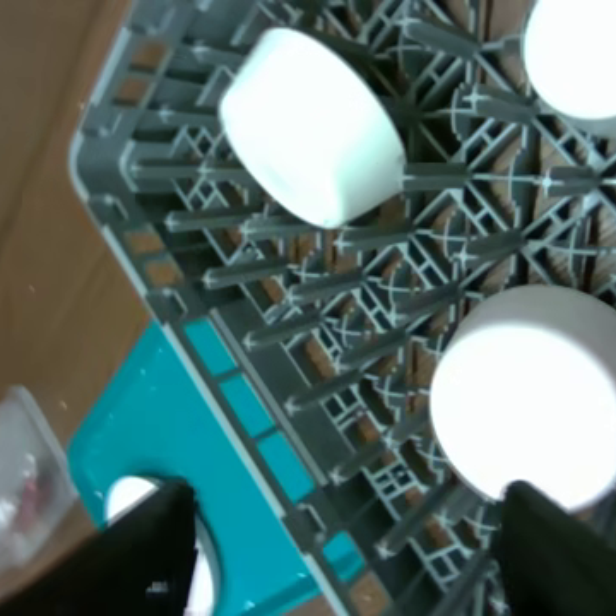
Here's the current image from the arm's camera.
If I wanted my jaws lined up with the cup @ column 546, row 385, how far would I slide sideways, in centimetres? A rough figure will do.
Estimate: 9 centimetres to the right.
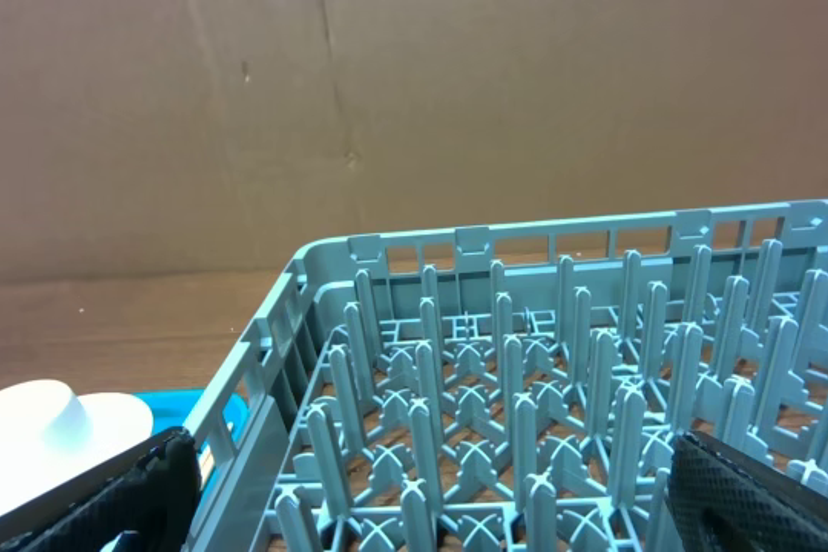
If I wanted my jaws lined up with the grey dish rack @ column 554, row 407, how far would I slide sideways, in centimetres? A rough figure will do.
Estimate: 9 centimetres to the right.
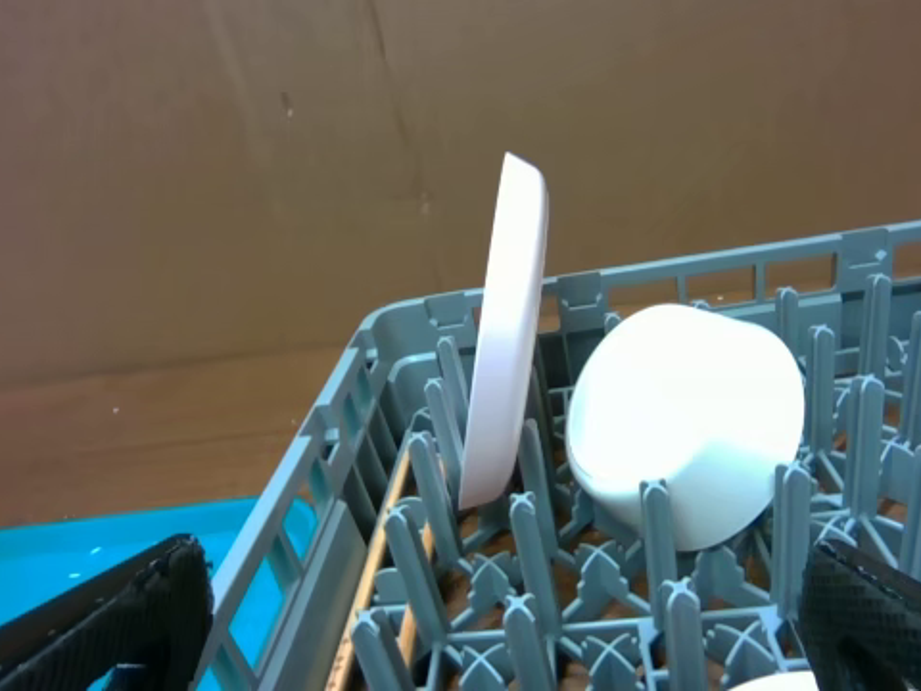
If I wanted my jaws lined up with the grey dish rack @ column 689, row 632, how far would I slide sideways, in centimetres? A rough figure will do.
Estimate: 6 centimetres to the right.
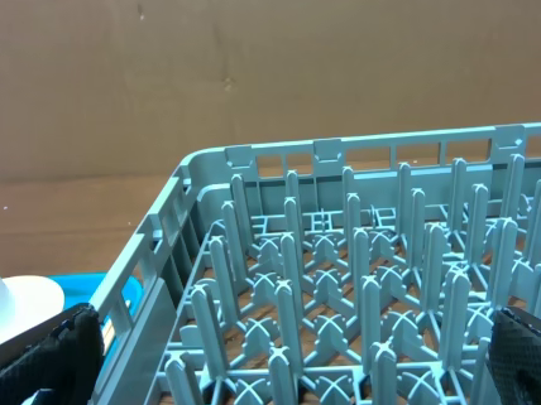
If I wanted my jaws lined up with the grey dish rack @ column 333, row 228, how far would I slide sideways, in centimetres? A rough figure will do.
Estimate: 4 centimetres to the right.
